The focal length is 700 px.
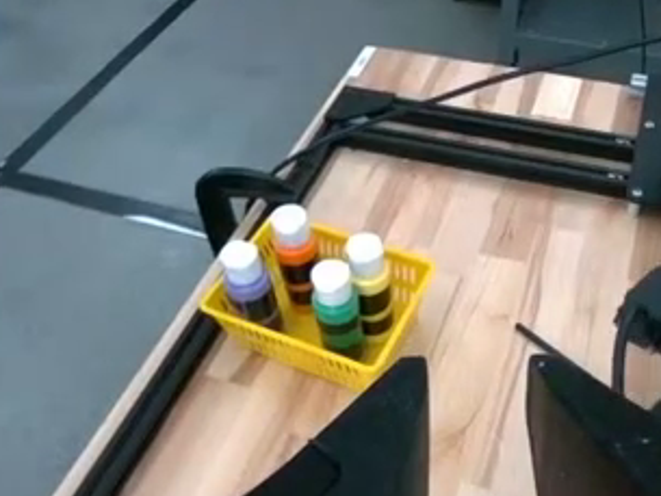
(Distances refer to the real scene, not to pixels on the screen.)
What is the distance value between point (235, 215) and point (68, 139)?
1.745 m

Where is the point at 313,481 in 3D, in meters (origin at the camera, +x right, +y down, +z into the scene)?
(-0.002, 0.022, 0.066)

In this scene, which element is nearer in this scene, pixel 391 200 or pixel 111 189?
pixel 391 200

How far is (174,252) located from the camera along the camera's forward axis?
1889 millimetres

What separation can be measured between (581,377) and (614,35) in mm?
2234

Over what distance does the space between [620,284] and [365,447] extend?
0.565 m

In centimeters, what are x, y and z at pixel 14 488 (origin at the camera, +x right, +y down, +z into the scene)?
(-62.7, 48.3, 147.5)

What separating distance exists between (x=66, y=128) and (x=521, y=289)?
2045 mm

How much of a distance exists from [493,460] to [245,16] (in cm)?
249.8

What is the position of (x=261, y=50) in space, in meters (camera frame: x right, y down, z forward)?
(-0.235, -0.693, 2.544)

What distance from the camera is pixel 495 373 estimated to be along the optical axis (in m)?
0.539

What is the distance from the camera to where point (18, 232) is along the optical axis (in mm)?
2021

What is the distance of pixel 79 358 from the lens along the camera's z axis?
1688 millimetres

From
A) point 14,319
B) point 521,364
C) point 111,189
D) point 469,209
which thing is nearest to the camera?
point 521,364

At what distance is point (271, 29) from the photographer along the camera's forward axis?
2.645 m

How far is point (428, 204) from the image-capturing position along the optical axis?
26.77 inches

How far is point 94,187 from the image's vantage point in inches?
83.44

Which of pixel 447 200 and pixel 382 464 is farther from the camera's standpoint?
pixel 447 200

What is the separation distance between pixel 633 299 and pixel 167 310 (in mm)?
1458

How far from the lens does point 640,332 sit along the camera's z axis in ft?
1.344

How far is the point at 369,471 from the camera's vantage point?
0.067 meters

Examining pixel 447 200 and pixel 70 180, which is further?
pixel 70 180

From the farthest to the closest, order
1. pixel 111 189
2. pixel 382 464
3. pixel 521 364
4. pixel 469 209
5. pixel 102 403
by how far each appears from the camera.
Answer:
1. pixel 111 189
2. pixel 102 403
3. pixel 469 209
4. pixel 521 364
5. pixel 382 464
